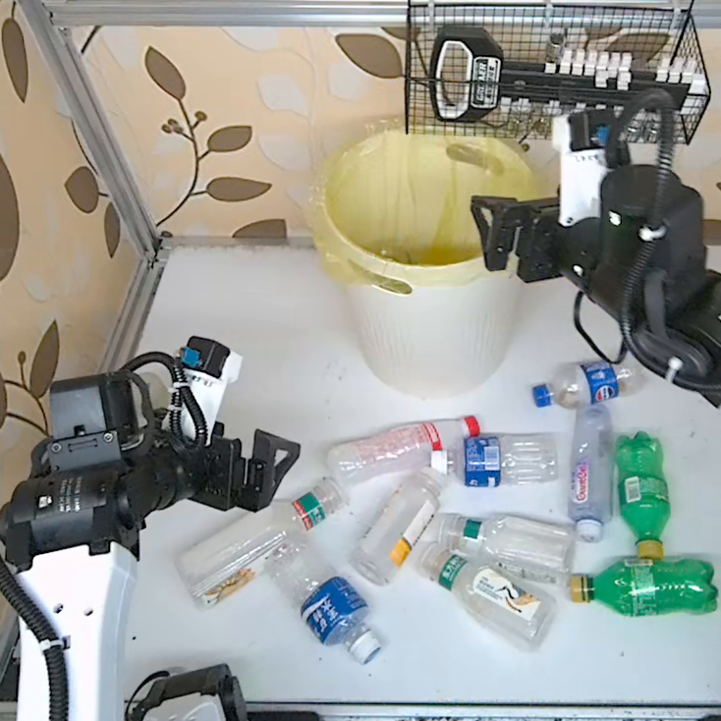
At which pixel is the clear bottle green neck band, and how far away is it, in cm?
(533, 551), 87.7 cm
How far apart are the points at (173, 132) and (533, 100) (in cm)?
56.8
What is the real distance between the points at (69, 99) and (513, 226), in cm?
74.8
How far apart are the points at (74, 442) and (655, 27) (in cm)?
81.6
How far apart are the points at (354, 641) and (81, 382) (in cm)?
43.1
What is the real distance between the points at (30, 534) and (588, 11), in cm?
82.3
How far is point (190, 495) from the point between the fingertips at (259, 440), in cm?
12.0
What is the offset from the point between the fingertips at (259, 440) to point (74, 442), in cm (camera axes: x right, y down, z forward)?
-8.5, -3.3, -20.2
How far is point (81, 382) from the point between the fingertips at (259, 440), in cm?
22.9
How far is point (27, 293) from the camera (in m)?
0.94
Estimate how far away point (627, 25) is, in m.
0.93
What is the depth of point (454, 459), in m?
0.93
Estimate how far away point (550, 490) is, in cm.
92.6
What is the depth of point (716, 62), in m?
1.00
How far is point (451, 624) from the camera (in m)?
0.84
